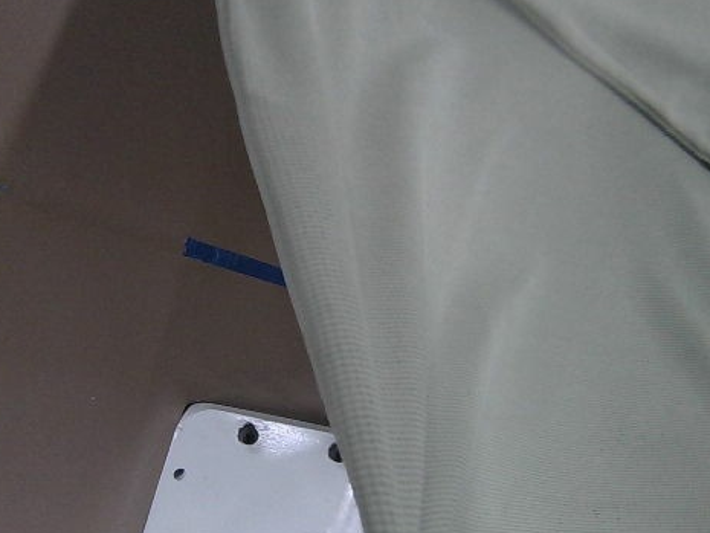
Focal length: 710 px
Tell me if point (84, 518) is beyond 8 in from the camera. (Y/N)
Y
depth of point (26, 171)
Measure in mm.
That's 346 mm.
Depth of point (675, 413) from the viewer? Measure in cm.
It's 43.5 cm away.
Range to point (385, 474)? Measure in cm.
Its depth is about 17.0 cm.
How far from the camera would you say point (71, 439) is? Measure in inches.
The depth is 14.6 in.
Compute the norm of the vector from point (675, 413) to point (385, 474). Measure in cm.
Around 32.8 cm, point to point.
